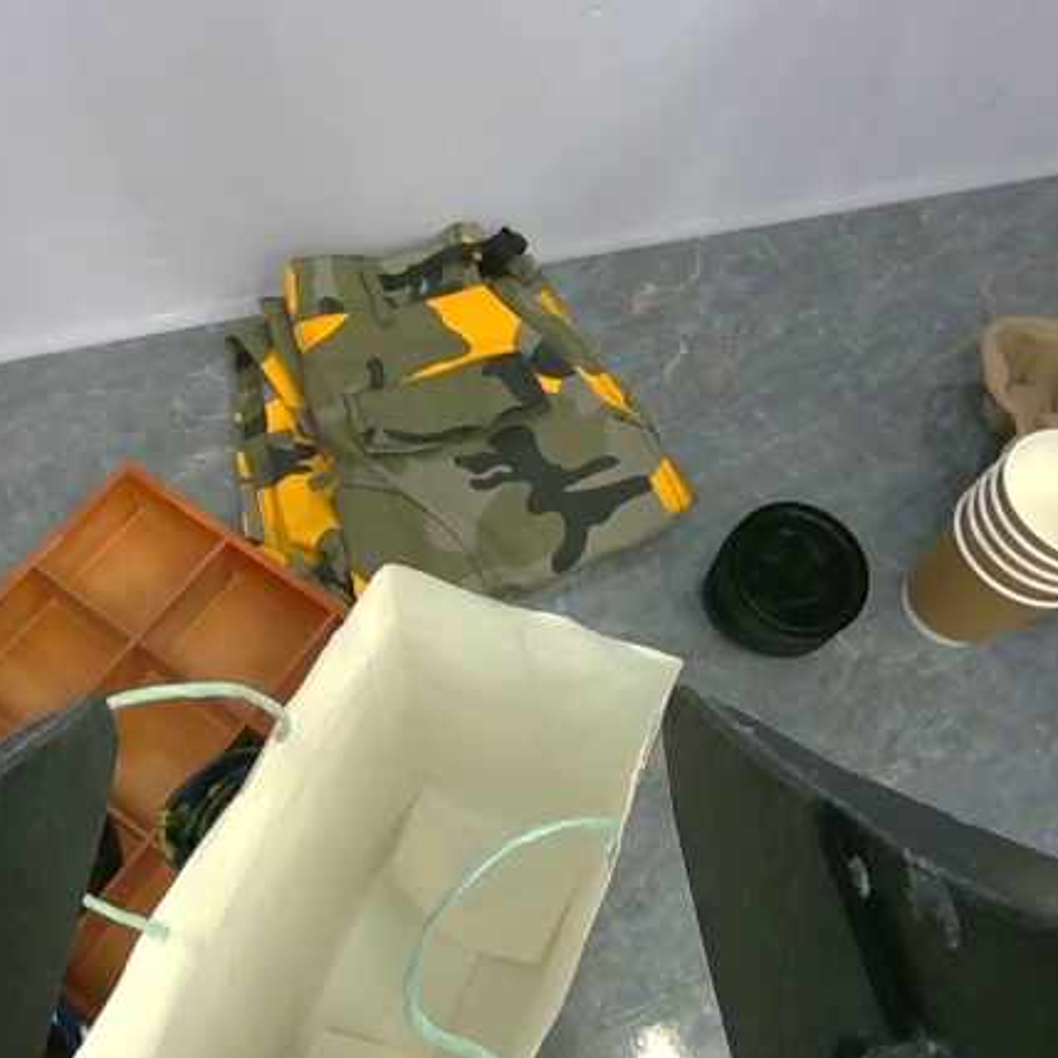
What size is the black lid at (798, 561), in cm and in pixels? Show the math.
Actual span ≈ 10.0 cm
Edges: (754, 652), (823, 512)
Apparent span = √((823 - 754)² + (652 - 512)²) = 156 px
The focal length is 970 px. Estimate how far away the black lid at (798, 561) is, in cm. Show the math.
Depth = focal length · actual span / apparent span = 970 · 10.0 / 156 = 62.2 cm
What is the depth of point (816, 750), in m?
0.612
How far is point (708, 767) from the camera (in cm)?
12.9
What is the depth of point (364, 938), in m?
0.549
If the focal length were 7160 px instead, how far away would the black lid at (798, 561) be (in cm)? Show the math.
Depth = focal length · actual span / apparent span = 7160 · 10.0 / 156 = 459.0 cm
